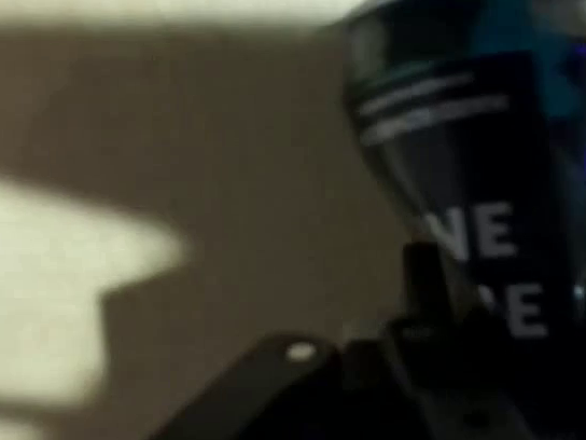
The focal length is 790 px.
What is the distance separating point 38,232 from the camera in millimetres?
224

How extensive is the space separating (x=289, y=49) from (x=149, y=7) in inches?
1.51

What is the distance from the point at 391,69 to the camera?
0.134 metres

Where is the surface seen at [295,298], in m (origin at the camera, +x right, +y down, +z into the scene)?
(0.001, 0.022, 0.219)

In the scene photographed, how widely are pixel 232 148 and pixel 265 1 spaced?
0.040 metres

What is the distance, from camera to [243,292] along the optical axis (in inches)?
8.69

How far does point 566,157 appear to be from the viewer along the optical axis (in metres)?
0.128

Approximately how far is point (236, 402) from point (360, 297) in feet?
0.369

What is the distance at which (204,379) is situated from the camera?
22.6 cm

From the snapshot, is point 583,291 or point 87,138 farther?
point 87,138

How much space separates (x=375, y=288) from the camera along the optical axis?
8.52 inches

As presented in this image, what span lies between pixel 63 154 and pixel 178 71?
3.9cm

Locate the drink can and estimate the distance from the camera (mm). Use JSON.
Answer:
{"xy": [484, 100], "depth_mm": 126}

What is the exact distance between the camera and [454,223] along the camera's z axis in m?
0.134

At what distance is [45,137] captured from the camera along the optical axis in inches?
8.65

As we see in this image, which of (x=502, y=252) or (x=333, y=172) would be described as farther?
(x=333, y=172)

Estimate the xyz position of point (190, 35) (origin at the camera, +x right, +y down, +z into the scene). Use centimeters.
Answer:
(-2.7, -4.9, 21.1)

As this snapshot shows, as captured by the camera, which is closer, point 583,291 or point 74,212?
point 583,291
